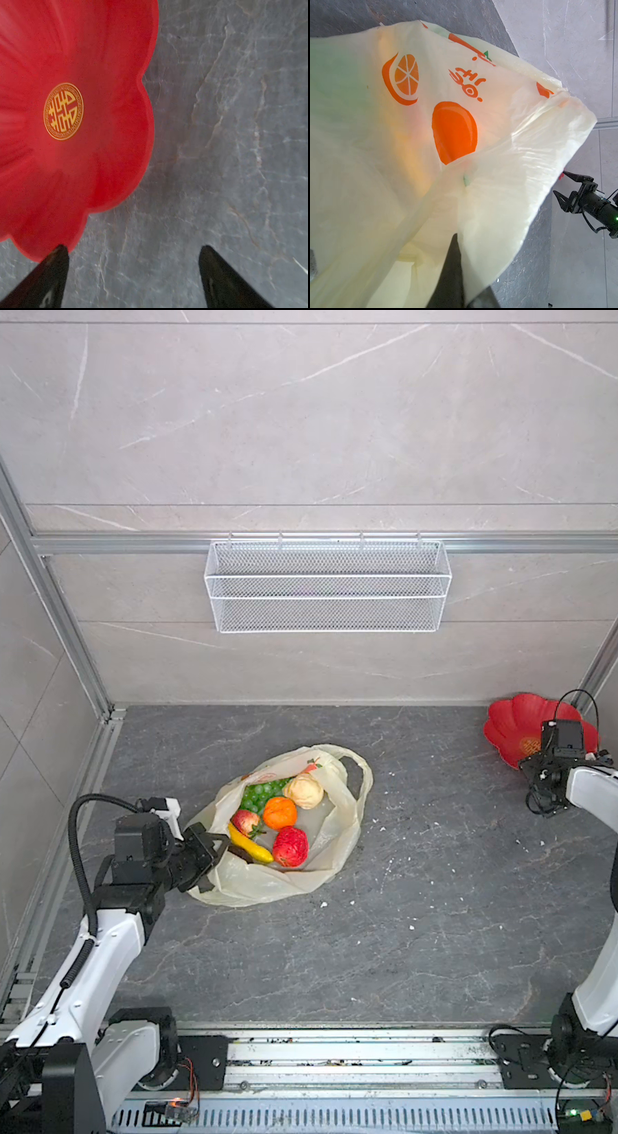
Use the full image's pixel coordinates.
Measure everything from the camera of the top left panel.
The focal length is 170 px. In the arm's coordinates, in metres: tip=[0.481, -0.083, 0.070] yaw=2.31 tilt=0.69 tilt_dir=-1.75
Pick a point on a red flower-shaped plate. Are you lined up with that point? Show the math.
Red flower-shaped plate: at (5, 159)
Where the gripper would land if lowered vertically: (163, 221)
Gap right in the image ≈ -0.186 m
Gap up in the image ≈ 0.051 m
Image right, in the arm's axes = (cos(yaw), sin(yaw)) = (cos(2.31), sin(2.31)) = (-0.674, 0.739)
Image up, in the arm's axes = (-sin(yaw), cos(yaw)) = (-0.739, -0.674)
Move = gap right * image right + gap up * image up = -0.186 * (-0.674, 0.739) + 0.051 * (-0.739, -0.674) = (0.088, -0.172) m
New position = tip + move = (0.481, -0.083) + (0.088, -0.172) = (0.569, -0.255) m
Distance to move = sqrt(0.088^2 + (-0.172)^2) = 0.193 m
Lined up (within 0.02 m)? 0.193 >= 0.02, so no
